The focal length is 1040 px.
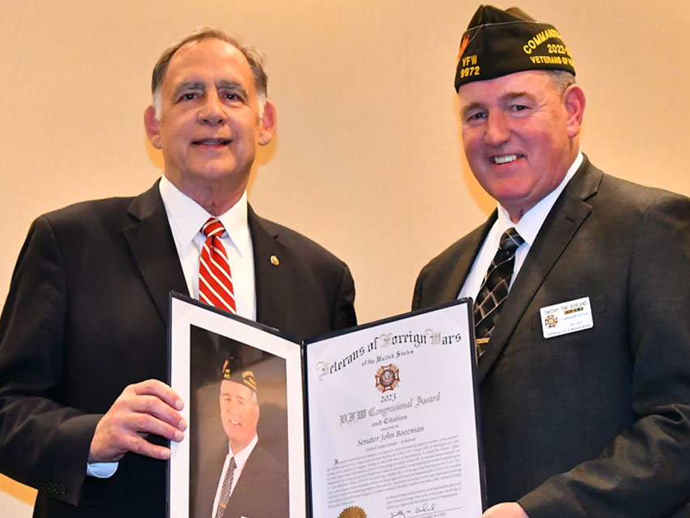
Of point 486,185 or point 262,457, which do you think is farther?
point 486,185

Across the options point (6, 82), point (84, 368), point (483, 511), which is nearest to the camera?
point (483, 511)

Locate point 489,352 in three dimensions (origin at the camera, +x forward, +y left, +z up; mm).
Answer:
(2713, -377, -244)

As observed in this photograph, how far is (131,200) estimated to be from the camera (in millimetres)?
3151

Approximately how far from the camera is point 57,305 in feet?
9.30

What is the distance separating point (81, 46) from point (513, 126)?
6.61 ft

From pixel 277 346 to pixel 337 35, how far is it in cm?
207

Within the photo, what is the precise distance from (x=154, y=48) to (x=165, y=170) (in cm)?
113

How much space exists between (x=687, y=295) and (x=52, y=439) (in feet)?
5.26

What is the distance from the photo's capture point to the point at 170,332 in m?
2.44

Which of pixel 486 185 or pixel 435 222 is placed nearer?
pixel 486 185

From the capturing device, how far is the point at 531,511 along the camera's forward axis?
2368 mm

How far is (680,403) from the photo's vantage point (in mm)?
2469

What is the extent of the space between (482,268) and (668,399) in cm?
81

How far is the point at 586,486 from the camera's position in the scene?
2.39m

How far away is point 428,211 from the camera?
14.4 feet

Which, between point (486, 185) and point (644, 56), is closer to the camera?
point (486, 185)

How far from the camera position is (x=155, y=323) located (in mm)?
2861

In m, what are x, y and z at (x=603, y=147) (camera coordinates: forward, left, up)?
(4.43, -1.10, 0.47)

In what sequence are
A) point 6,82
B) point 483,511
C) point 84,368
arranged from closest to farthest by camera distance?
point 483,511 → point 84,368 → point 6,82

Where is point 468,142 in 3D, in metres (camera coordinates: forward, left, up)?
(3.05, -0.36, 0.34)

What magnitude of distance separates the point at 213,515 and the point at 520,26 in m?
1.62

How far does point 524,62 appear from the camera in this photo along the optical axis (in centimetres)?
297
